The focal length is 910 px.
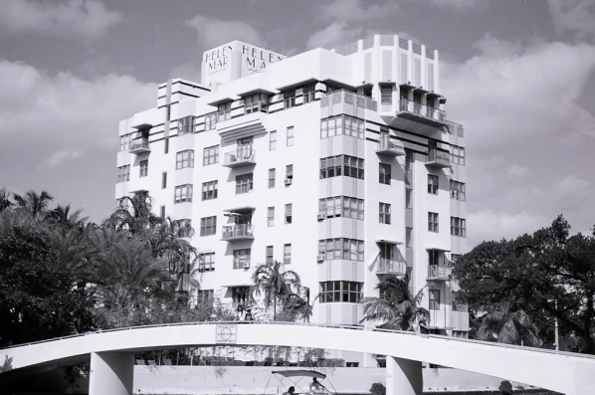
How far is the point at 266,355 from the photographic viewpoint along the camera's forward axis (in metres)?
76.7

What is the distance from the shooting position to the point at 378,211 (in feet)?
261

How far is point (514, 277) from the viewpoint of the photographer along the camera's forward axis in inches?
1827

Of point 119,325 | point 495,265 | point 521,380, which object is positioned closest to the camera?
point 521,380

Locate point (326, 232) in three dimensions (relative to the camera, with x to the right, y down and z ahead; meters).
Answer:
(2.50, 2.97, 77.11)

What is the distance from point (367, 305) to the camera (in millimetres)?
73988

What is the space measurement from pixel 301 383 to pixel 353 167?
18933 mm

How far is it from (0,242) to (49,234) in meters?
9.92

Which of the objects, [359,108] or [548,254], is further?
[359,108]

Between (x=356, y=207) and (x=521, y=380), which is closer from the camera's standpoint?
(x=521, y=380)

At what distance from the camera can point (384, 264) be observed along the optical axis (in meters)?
78.4

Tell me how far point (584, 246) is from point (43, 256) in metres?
36.1

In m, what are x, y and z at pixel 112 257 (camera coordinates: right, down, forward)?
(-14.79, 4.79, 72.43)

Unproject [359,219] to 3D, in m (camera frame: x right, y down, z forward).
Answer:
(5.34, 1.88, 77.91)

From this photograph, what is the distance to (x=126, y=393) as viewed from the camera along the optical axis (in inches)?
2301

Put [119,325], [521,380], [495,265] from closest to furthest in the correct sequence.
[521,380] < [495,265] < [119,325]

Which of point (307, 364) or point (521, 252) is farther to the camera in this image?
point (307, 364)

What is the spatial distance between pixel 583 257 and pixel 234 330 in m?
19.8

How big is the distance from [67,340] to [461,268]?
25356 mm

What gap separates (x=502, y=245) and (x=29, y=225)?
37.2 metres

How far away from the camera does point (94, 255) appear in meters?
71.9

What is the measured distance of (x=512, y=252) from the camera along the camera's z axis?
47.8 m

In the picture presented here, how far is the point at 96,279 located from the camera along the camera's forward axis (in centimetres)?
7271
